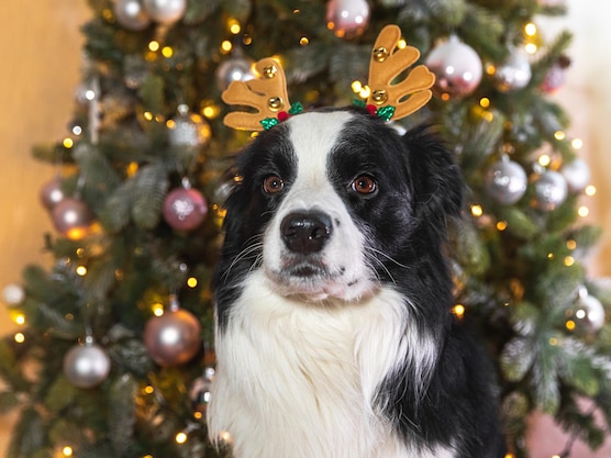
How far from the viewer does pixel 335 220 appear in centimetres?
148

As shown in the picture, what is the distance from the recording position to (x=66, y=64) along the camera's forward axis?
3250 millimetres

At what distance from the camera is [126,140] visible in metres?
2.31

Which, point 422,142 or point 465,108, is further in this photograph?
point 465,108

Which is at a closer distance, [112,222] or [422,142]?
[422,142]

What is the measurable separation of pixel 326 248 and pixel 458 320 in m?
0.47

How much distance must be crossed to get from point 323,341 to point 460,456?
0.36 m

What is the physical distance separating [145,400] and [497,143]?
1.34 meters

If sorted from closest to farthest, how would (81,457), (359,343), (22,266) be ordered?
(359,343) → (81,457) → (22,266)

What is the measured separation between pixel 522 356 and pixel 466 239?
0.41 metres

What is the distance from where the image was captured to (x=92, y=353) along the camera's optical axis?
223 cm

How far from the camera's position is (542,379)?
2196 millimetres

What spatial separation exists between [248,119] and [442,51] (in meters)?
0.64

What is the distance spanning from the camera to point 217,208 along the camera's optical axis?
2.32 metres

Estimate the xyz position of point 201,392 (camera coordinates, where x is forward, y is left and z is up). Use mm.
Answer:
(2268, 305, -481)

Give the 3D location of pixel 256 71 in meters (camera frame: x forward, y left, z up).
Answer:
(1.98, 0.13, 0.40)

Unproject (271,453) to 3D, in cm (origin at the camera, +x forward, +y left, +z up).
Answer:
(162, 7, -47)

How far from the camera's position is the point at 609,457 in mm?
2837

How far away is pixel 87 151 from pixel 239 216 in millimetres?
736

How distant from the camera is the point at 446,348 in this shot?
64.5 inches

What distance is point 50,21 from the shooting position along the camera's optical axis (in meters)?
3.23

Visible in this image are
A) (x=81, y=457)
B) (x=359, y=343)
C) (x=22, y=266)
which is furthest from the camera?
(x=22, y=266)

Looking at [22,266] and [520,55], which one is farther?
[22,266]
